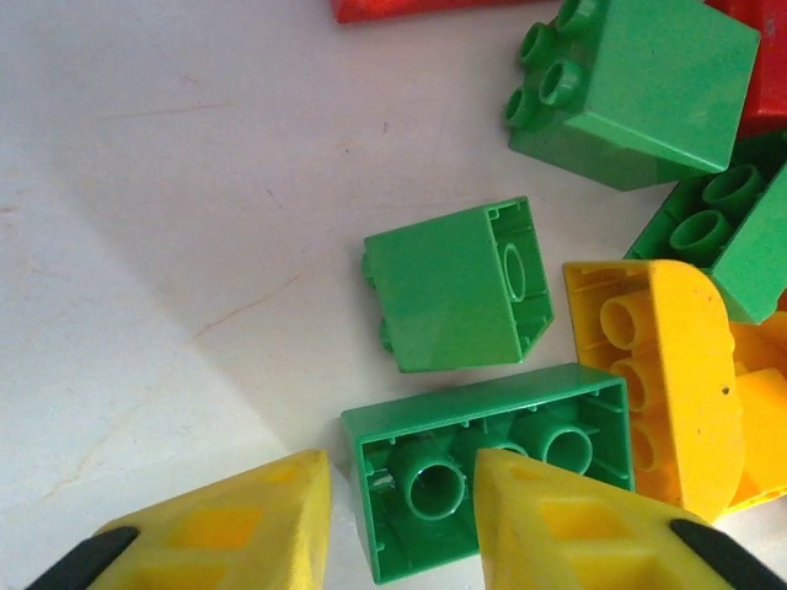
Measuring sideways from the green lego at [630, 97], which edge of the frame, right or left, could a ruler reach only in the longest distance? left
Cutting the photo along a vertical line between the green lego at [630, 97] and the green brick at [458, 279], which half, right or left, would the green brick at [458, 279] end up in? left
Which is safer from a crop that removes the bottom part of the photo, the green brick at [458, 279] or the green lego at [630, 97]? the green lego
